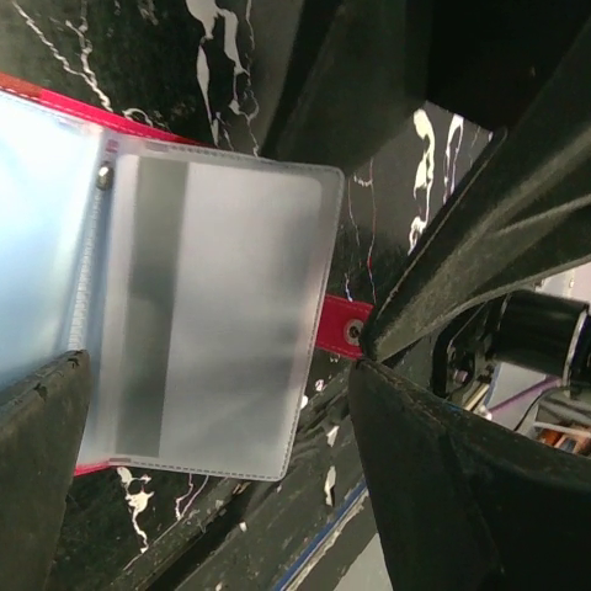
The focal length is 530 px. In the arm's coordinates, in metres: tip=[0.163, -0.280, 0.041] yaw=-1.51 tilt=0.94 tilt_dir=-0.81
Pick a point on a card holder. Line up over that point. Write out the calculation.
Card holder: pixel (10, 234)
Spot straight below the gripper: (215, 363)
Gap right in the image ~ -0.043 m
Gap up in the image ~ 0.040 m
Image right, in the arm's axes = (cos(yaw), sin(yaw)) = (cos(-1.51), sin(-1.51)) = (0.061, -0.998)
Image up, in the arm's axes = (-sin(yaw), cos(yaw)) = (0.998, 0.061)
Move = gap right * image right + gap up * image up = -0.043 * (0.061, -0.998) + 0.040 * (0.998, 0.061) = (0.037, 0.045) m
Goal = tip + move = (0.163, -0.280) + (0.037, 0.045) = (0.200, -0.235) m
Length of the move = sqrt(0.037**2 + 0.045**2) = 0.058 m
Lined up before the move (within 0.02 m)? 0.058 >= 0.02, so no
